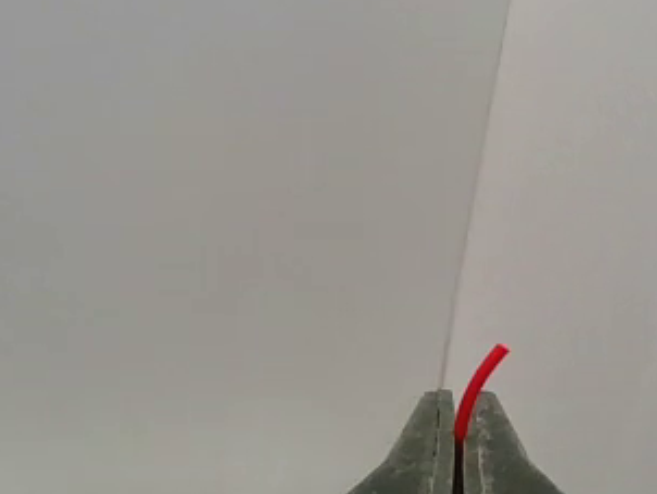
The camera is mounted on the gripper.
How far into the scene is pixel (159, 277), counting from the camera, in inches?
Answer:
24.2 inches.
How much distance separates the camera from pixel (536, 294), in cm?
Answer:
54.8 centimetres.
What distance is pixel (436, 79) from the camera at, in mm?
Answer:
585 millimetres.
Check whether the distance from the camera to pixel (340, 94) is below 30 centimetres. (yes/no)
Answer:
No.
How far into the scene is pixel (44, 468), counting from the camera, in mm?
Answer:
673 millimetres.
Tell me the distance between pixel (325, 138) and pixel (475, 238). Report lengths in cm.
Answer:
13.9 centimetres.
